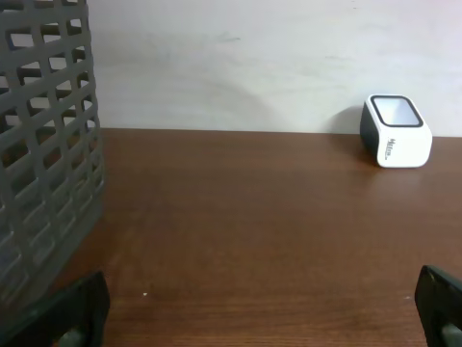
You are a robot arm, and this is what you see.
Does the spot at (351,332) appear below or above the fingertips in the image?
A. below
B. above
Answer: A
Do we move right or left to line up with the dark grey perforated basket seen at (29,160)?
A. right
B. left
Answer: B
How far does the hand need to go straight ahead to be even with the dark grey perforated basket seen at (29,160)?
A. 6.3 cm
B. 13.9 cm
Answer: B
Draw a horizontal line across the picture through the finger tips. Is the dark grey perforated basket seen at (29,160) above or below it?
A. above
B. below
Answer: A
